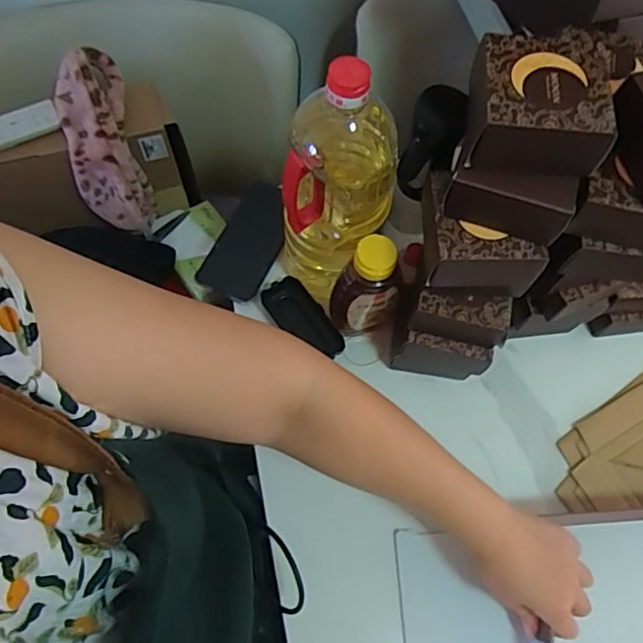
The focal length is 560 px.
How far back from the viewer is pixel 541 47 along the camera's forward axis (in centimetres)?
40.0

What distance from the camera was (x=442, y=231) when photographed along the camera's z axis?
1.466 ft

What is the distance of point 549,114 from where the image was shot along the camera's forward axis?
0.37 meters

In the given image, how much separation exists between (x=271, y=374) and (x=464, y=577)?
33.0cm

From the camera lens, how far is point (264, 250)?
0.67m

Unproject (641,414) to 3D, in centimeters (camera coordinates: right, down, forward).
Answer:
(35.4, 10.3, 62.0)

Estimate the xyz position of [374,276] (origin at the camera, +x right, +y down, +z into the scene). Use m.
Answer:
(0.050, -0.042, 0.525)

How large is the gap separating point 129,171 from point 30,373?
0.50m

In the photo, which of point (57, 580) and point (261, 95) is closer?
point (57, 580)

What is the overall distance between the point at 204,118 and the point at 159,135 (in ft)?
0.55

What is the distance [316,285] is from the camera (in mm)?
662

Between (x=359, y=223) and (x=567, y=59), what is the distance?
0.746 ft

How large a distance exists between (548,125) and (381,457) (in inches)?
10.16

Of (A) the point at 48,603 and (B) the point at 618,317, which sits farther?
(B) the point at 618,317

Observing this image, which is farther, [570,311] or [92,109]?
[92,109]

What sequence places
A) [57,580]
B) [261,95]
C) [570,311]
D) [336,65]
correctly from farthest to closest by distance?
[261,95] → [570,311] → [336,65] → [57,580]

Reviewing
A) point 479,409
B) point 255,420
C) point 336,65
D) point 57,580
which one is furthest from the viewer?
point 479,409

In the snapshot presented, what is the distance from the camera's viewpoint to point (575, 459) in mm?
600

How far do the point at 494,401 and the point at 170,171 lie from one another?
0.51m

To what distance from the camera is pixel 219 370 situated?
349mm

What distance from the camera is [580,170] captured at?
40.4 centimetres

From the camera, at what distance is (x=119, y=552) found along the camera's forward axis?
0.956ft

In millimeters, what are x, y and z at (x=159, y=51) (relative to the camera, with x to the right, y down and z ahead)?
(-221, -369, 764)
